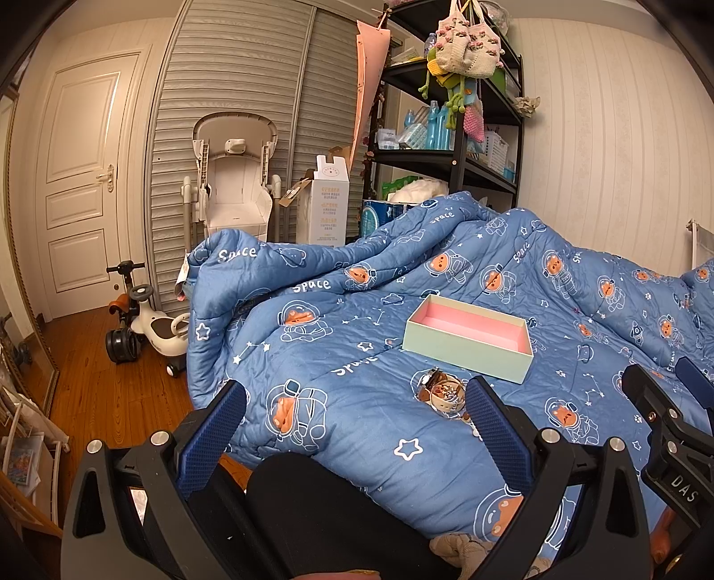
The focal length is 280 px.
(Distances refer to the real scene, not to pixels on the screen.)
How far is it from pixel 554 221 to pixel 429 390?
1.477m

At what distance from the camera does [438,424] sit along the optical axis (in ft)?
0.850

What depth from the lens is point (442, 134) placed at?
0.884m

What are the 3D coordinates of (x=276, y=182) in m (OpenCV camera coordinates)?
(-0.441, -0.650, 1.360)

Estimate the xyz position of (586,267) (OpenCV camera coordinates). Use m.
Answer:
(0.641, -0.092, 0.560)

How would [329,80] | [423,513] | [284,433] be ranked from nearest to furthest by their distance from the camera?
[423,513]
[284,433]
[329,80]

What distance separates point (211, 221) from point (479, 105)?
129.4 cm

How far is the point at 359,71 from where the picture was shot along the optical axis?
853 mm

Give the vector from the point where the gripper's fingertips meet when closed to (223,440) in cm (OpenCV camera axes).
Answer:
(-4.9, 1.7, -4.7)

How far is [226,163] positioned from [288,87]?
65.5 centimetres

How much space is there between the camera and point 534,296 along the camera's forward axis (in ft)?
1.946

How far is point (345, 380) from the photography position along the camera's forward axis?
0.317 m

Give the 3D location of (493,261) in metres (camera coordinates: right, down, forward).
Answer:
(0.334, -0.095, 0.602)

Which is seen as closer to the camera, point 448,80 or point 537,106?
point 448,80

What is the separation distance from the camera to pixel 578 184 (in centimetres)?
102.9

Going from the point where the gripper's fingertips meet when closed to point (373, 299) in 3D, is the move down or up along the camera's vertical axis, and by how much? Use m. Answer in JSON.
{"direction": "up", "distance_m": 0.037}

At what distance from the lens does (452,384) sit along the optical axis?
32.3cm

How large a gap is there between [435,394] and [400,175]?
2.039 m

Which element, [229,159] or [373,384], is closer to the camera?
[373,384]

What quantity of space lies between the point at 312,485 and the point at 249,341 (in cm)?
22.9

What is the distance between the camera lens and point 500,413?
8.0 centimetres

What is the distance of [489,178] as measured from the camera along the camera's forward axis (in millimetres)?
1040

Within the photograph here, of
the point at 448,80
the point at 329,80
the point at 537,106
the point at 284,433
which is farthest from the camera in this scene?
the point at 329,80

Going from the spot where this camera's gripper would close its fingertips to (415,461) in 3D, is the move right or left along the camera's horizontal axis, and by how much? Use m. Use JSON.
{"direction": "right", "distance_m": 0.055}

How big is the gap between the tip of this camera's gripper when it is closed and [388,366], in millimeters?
239

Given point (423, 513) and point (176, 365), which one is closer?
point (423, 513)
